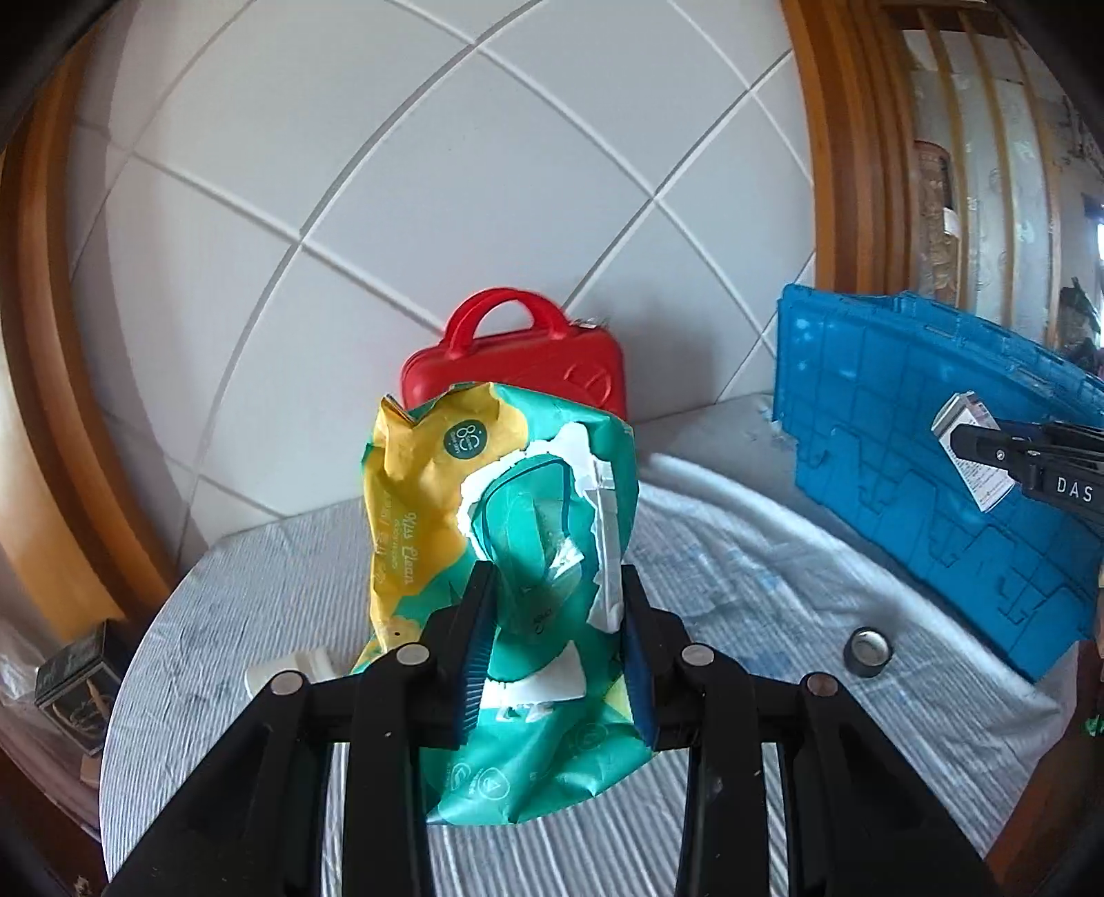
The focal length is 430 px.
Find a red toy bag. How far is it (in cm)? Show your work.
Location: (565, 359)
Edge pixels: (435, 346), (621, 356)
Size in pixels = sqrt((621 - 435)**2 + (356 - 346)**2) = 186 px
Physical size ~ 24.2 cm
Depth = focal length * physical size / size in pixels = 430 * 24.2 / 186 = 55.9 cm
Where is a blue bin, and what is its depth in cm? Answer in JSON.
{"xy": [868, 372], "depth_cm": 36.2}
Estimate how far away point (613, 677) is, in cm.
10.4
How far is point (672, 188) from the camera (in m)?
0.64
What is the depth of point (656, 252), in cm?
68.9
